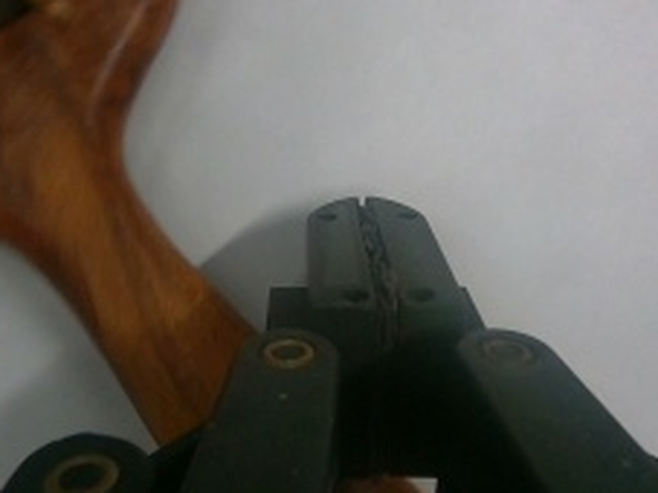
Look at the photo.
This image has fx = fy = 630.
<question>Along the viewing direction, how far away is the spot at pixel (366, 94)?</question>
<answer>It's roughly 4.6 inches from the lens.</answer>
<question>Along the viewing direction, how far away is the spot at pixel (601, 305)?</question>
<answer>It's roughly 4.8 inches from the lens.</answer>
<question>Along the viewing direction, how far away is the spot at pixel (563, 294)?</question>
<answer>It's roughly 4.7 inches from the lens.</answer>
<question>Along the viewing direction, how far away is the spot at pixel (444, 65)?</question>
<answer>It's roughly 4.8 inches from the lens.</answer>
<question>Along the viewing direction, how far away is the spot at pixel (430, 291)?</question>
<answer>It's roughly 3.1 inches from the lens.</answer>
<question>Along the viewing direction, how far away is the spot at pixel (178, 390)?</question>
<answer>It's roughly 3.3 inches from the lens.</answer>
